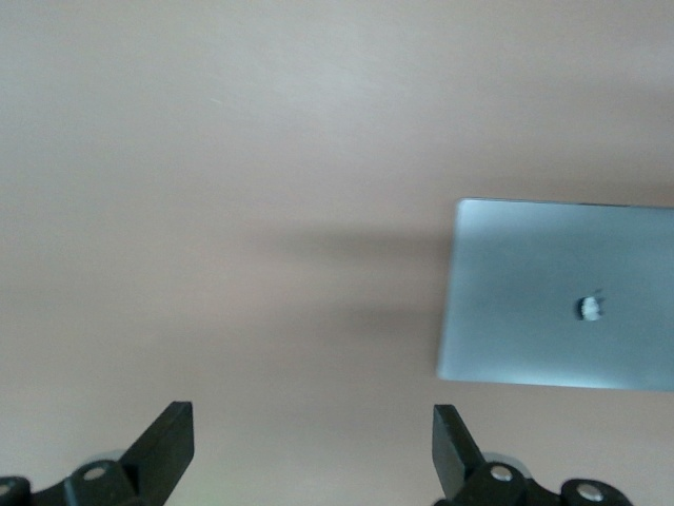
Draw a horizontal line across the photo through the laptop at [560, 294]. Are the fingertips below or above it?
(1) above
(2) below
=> (2) below
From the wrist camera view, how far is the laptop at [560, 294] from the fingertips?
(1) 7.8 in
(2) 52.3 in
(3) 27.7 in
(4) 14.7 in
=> (4) 14.7 in
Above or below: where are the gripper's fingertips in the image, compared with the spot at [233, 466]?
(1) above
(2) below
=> (1) above
